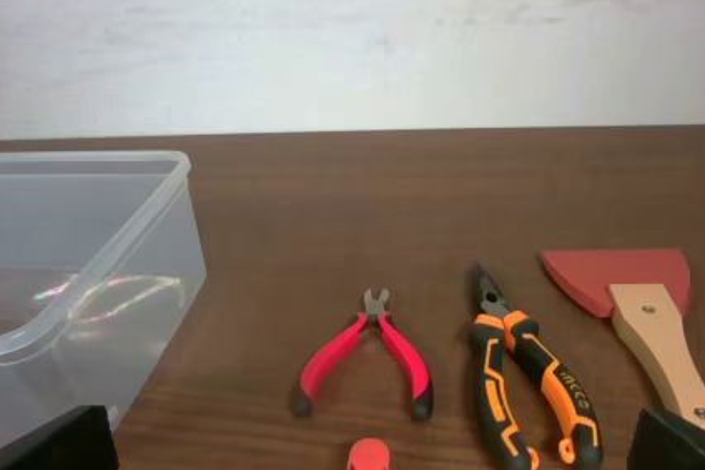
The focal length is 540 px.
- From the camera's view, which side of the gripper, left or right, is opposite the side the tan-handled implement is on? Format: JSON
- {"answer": "left"}
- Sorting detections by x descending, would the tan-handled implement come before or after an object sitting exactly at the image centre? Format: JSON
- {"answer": "before"}
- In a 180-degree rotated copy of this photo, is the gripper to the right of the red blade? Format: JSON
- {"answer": "yes"}
